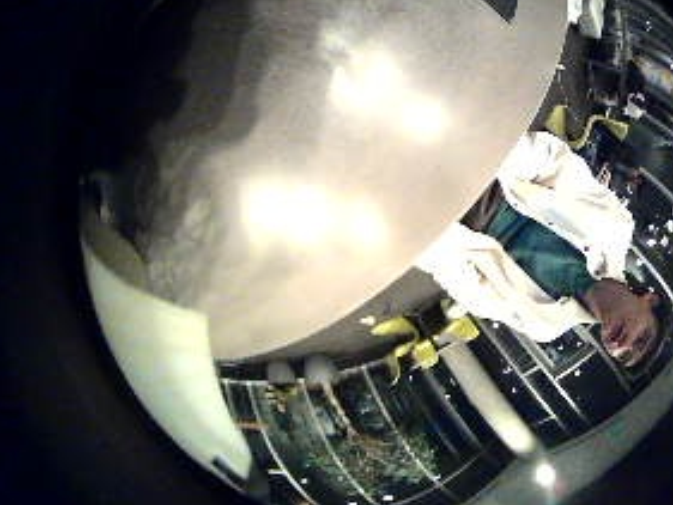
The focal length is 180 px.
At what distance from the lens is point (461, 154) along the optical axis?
7.7cm

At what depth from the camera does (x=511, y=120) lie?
0.192 feet

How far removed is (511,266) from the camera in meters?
0.309

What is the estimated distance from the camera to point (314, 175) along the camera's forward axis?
0.252 feet

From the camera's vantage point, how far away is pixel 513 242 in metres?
0.303

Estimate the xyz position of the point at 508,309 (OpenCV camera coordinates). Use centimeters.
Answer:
(43.6, 19.3, 34.0)

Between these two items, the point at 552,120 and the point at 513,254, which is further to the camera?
the point at 552,120

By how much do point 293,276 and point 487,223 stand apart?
452 mm

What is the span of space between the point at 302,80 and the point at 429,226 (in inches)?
4.60

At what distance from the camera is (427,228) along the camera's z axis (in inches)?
4.66

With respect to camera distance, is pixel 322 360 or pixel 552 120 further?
pixel 322 360

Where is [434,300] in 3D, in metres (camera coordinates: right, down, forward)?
(1.356, 0.765, 2.375)

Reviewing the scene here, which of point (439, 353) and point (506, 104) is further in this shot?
point (439, 353)

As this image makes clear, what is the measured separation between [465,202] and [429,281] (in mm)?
2037

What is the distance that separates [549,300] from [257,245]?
543 millimetres

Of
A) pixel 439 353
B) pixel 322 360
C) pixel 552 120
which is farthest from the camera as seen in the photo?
pixel 322 360

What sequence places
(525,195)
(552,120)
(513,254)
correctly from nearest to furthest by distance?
1. (525,195)
2. (513,254)
3. (552,120)

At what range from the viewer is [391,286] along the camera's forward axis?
171.6 centimetres

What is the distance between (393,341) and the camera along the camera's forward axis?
3123 millimetres

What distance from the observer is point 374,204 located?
0.094m

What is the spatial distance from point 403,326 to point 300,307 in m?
2.571

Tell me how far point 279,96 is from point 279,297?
12.2 centimetres

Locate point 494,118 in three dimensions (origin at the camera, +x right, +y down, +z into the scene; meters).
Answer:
(0.091, -0.080, 0.059)
